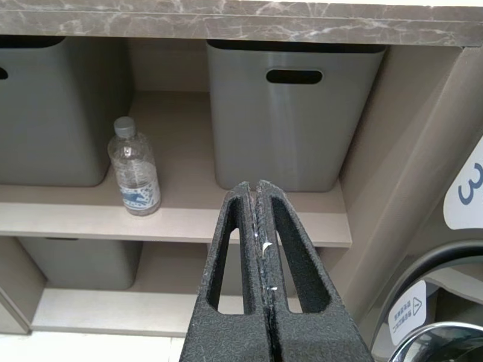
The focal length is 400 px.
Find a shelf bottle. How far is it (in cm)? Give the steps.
Location: (134, 166)
Opposite edges: (114, 171), (154, 160)
Size in the image = √((154 − 114)² + (171 − 160)²) = 41 px
Physical size ≈ 7.0 cm
Depth = focal length × physical size ÷ size in the image = 400 × 7.0 ÷ 41 = 68.3 cm
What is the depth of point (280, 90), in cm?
58.2
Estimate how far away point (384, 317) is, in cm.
55.5
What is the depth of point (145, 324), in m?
1.034
